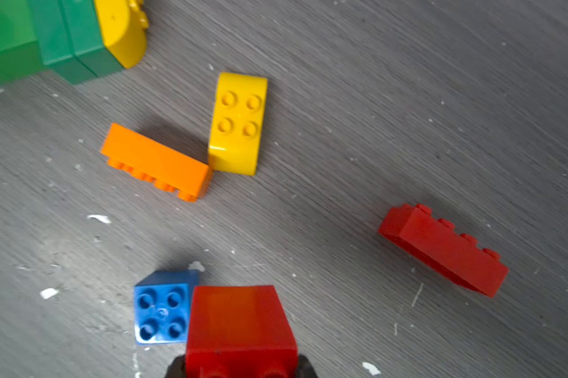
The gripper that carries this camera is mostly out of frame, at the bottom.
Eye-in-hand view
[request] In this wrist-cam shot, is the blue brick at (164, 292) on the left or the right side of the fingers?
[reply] The answer is left.
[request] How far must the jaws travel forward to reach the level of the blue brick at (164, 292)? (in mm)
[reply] Close to 68 millimeters.
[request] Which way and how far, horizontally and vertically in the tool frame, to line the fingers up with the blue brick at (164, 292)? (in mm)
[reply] The gripper should go 46 millimeters left and 32 millimeters down.
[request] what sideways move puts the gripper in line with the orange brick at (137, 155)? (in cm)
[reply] My estimate is 6.4 centimeters left.
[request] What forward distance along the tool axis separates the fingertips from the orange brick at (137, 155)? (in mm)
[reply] Around 108 millimeters forward.
